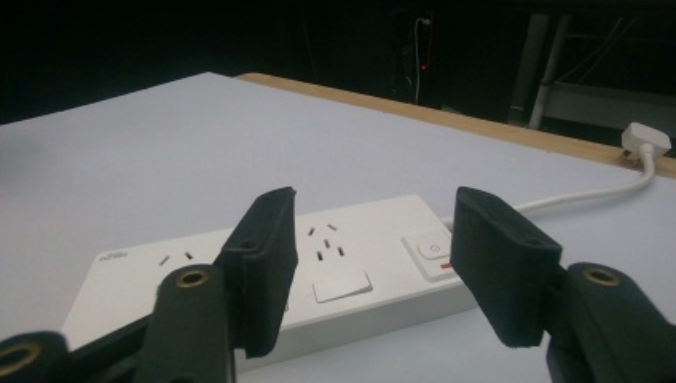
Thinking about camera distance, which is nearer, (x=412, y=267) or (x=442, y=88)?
(x=412, y=267)

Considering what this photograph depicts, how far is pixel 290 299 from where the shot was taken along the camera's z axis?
0.586ft

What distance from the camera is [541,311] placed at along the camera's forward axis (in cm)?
7.2

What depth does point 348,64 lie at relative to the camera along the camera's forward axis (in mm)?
1607

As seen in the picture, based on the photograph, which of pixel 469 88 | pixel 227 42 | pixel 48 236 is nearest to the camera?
pixel 48 236

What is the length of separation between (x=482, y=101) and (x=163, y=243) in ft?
6.275

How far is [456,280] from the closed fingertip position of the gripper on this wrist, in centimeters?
10.1

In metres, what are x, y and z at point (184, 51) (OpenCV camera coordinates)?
(-0.411, -0.373, 0.923)

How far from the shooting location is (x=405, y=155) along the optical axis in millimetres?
355

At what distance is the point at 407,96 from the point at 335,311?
1.996 m

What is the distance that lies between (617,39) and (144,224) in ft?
6.746

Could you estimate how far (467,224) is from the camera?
90 mm

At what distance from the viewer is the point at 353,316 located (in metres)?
0.174

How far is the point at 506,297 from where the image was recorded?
75mm

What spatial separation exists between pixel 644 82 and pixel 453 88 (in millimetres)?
840

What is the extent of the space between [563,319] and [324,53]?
1624 mm

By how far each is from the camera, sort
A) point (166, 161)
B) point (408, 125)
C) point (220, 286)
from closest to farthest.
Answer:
point (220, 286)
point (166, 161)
point (408, 125)

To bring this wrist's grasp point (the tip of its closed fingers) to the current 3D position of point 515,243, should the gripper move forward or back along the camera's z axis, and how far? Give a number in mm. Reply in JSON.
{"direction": "back", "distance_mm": 41}

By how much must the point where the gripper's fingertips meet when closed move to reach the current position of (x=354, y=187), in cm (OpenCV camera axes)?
(0.6, -1.0, 19.7)

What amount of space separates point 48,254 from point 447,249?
27.5 centimetres

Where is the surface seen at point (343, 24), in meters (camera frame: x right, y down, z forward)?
(0.026, -0.729, 1.513)

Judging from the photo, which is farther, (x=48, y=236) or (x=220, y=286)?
(x=48, y=236)

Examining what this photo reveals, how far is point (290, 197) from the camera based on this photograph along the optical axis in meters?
0.100

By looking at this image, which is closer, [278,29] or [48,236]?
[48,236]

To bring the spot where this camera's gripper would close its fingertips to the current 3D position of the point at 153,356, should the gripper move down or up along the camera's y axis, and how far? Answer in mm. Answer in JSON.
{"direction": "down", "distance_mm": 17}

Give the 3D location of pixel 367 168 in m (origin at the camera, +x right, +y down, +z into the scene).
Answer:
(0.029, -0.022, 0.335)

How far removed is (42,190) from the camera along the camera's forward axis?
1.040 ft
